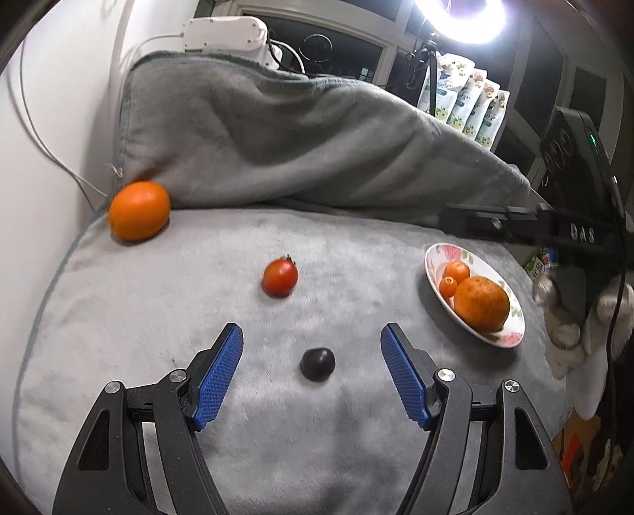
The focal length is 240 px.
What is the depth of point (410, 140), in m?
0.304
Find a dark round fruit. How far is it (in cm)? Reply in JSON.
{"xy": [317, 365], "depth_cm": 16.1}
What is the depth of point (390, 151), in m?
0.309
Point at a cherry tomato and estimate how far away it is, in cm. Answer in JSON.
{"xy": [279, 277], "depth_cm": 21.0}
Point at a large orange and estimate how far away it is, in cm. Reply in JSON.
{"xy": [140, 210], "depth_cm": 19.9}
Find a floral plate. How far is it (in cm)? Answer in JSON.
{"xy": [511, 336], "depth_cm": 21.5}
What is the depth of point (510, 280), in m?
0.372
